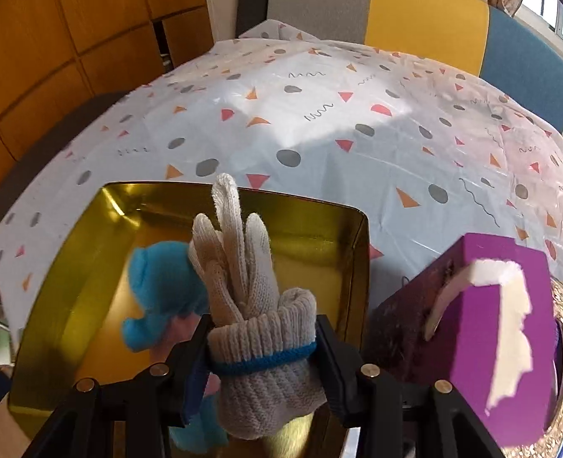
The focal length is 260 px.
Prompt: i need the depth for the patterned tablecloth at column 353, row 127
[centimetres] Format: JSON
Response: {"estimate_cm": 35.8}

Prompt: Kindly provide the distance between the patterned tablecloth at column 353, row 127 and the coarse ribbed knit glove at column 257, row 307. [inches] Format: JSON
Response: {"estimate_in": 13.4}

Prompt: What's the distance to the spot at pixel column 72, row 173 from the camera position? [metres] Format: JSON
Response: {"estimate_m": 0.351}

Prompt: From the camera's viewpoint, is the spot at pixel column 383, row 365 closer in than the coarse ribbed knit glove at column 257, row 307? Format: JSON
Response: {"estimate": false}

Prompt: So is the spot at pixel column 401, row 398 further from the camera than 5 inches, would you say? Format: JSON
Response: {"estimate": false}

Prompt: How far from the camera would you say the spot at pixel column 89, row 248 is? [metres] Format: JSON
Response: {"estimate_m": 0.227}

